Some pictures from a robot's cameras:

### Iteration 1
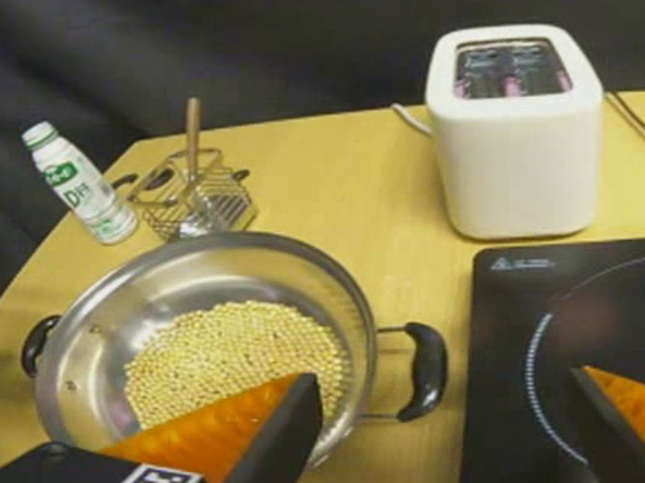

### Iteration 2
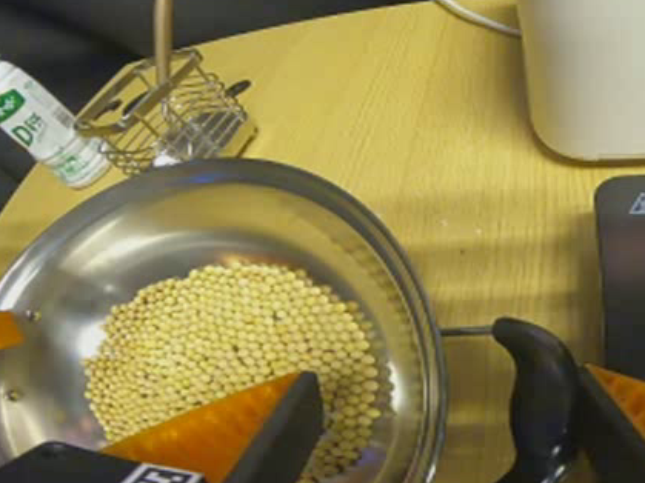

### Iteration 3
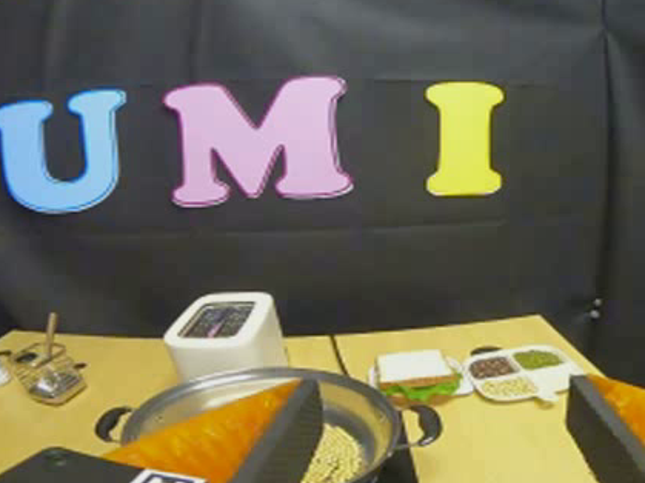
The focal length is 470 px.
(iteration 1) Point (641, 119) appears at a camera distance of forty-four centimetres.
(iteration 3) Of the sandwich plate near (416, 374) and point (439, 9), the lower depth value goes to the sandwich plate near (416, 374).
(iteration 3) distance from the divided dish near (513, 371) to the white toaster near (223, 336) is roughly forty-three centimetres
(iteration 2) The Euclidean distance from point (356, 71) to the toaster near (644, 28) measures twenty-nine centimetres.
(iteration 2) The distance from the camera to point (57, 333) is twenty-four centimetres.
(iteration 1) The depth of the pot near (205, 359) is thirty-five centimetres.
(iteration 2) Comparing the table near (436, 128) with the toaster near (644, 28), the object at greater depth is the table.
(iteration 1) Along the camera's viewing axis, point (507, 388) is twenty-three centimetres out.
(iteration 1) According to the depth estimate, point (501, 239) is thirty-eight centimetres from the camera.
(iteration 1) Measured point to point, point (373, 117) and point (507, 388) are fifty-two centimetres apart.
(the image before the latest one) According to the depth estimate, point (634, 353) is twelve centimetres from the camera.
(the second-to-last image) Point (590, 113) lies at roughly nineteen centimetres from the camera.
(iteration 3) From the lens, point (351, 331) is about one hundred four centimetres away.
